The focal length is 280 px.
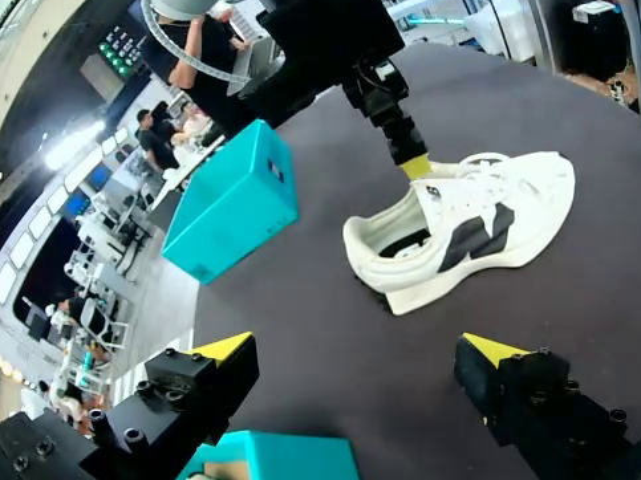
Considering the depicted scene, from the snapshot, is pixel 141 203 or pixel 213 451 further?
pixel 141 203

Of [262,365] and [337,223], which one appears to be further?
[337,223]

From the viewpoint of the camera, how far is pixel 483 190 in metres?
0.232

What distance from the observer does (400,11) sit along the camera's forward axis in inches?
62.65

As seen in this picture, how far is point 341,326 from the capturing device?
0.357 metres

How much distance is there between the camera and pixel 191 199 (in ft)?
2.499

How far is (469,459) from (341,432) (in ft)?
0.479

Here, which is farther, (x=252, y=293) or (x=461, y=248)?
(x=252, y=293)

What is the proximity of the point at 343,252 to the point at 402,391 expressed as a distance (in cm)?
23.2

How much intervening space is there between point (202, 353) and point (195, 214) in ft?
2.440

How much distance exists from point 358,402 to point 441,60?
2.848ft

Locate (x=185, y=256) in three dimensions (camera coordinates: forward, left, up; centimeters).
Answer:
(57.2, 30.2, -3.8)

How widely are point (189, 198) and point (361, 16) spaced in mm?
754

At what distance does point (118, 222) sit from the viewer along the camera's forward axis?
470.4 centimetres

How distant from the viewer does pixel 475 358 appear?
79 mm

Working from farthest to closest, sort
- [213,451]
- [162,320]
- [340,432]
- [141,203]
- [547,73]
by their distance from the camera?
[141,203], [162,320], [547,73], [340,432], [213,451]

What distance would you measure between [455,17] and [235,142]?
4.212 meters

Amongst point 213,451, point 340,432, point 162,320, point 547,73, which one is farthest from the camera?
point 162,320

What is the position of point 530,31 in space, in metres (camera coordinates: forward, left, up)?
(1.109, -1.384, 1.463)

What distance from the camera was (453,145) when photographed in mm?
424

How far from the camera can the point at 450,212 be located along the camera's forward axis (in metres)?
0.236

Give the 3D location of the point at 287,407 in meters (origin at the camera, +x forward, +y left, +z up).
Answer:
(0.328, 0.051, -0.224)

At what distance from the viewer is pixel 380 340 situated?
31.2 centimetres
